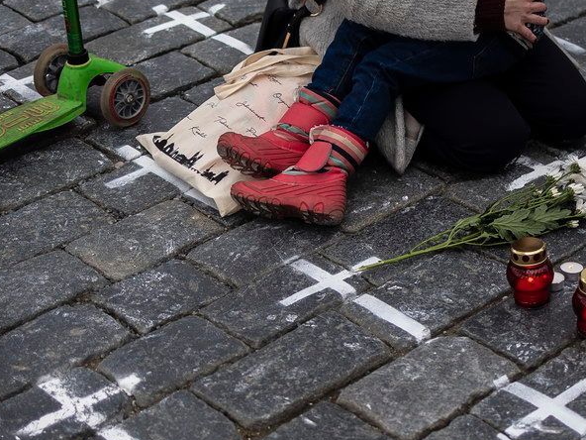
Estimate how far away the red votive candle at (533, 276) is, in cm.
358.6
